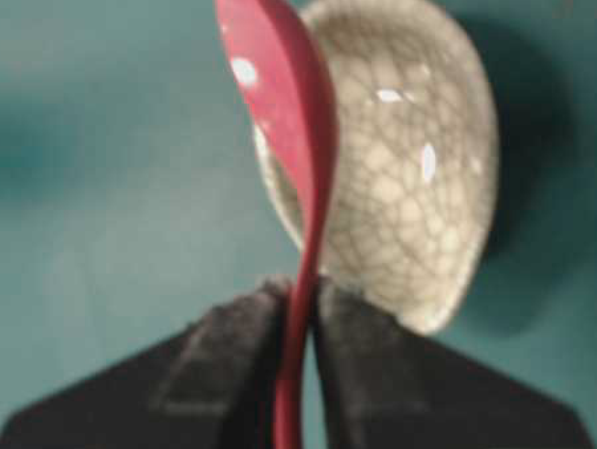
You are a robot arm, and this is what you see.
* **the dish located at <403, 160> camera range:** 23.6 cm.
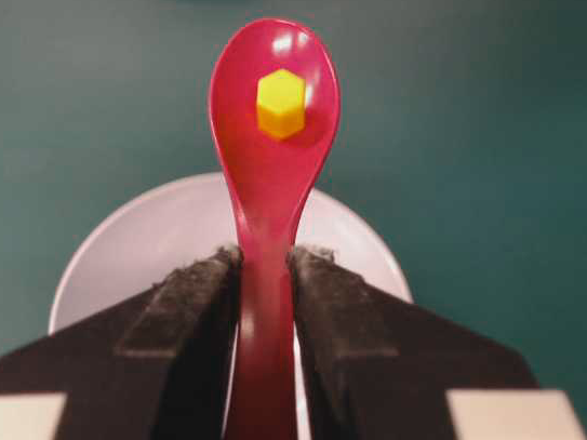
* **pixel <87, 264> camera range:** 31.6 cm.
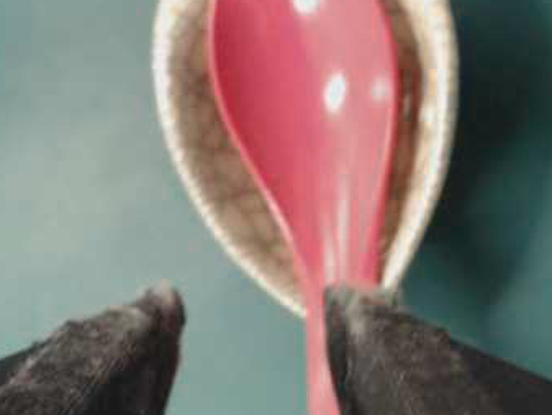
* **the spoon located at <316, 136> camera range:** 22.5 cm.
